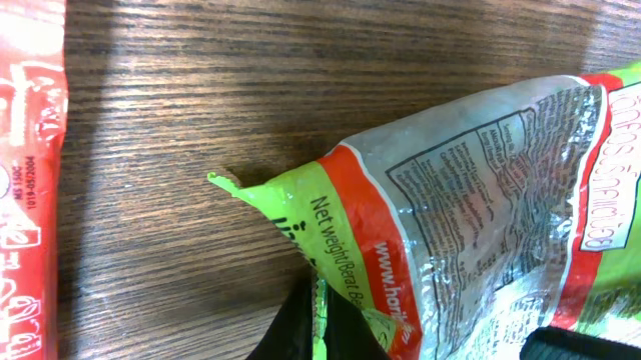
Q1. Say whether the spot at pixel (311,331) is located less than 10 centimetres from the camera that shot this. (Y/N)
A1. Y

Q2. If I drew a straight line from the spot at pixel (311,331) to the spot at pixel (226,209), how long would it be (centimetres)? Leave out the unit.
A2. 4

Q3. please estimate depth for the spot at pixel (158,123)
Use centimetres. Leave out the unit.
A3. 6

